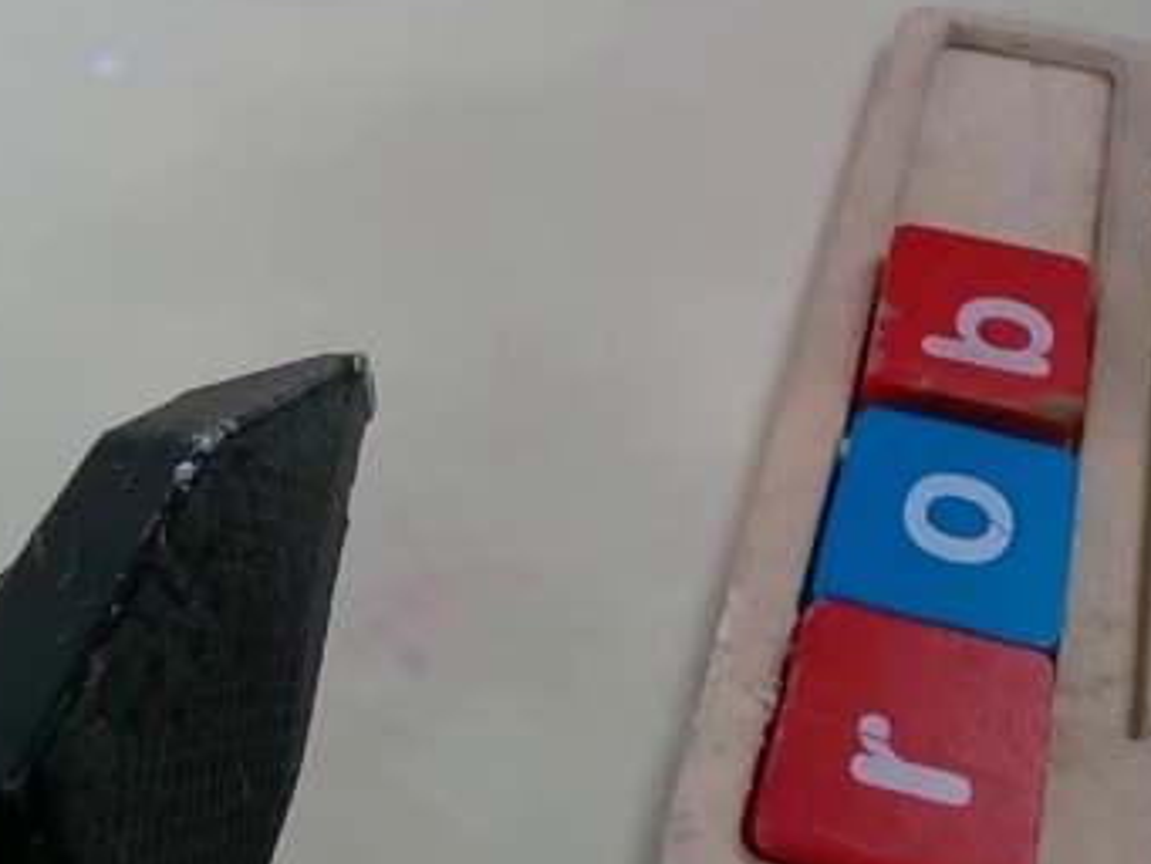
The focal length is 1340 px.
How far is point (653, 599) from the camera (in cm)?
17.8
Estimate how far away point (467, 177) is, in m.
0.231
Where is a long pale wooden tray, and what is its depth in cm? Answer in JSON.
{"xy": [1010, 133], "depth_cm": 23.5}
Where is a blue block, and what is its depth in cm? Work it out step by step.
Position in the image: (950, 524)
Opposite edges: (835, 497), (1068, 553)
Apparent span = sqrt((1068 - 835)^2 + (553 - 497)^2) = 240 px
Real span ≈ 3.0 cm
Depth = focal length * real span / apparent span = 1340 * 3.0 / 240 = 16.8 cm
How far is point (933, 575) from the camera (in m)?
0.167
